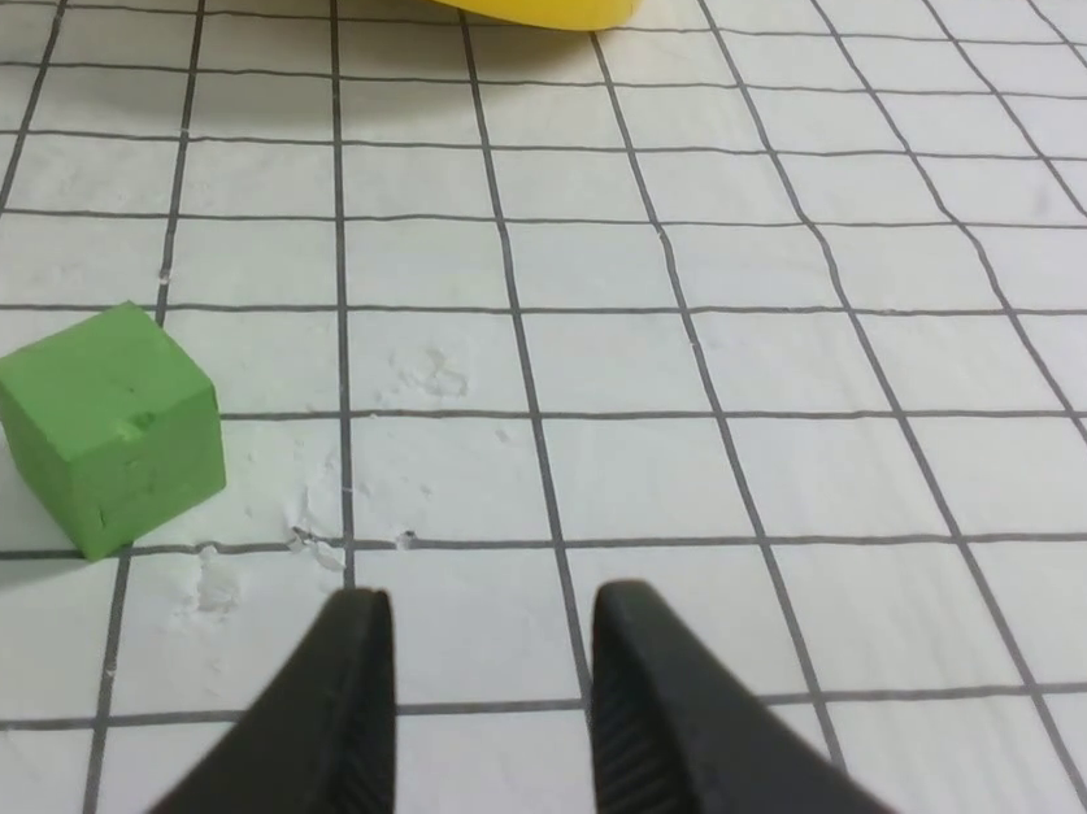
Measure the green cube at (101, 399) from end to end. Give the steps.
Actual size: about 4.6 cm
Edge pixels: (66, 329), (163, 523)
Size in pixels = sqrt((163 - 66)^2 + (523 - 329)^2) = 217 px
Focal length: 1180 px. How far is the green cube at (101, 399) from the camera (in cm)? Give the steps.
Depth = focal length * actual size / size in pixels = 1180 * 4.6 / 217 = 25.0 cm
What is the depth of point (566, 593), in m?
0.254
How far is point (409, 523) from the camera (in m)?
0.264
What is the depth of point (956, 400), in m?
0.306
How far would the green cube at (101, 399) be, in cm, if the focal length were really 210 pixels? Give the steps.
Depth = focal length * actual size / size in pixels = 210 * 4.6 / 217 = 4.5 cm
